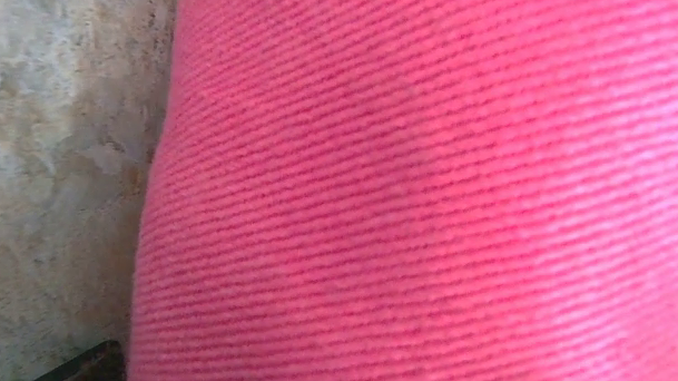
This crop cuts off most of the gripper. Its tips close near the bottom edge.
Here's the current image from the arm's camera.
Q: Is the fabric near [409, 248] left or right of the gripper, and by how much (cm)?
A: Relative to the jaws, the side-to-side position of the fabric is 0.8 centimetres right.
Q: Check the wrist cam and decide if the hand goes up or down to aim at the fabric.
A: To aim directly at the fabric, the end effector must shift, in its own camera frame, up.
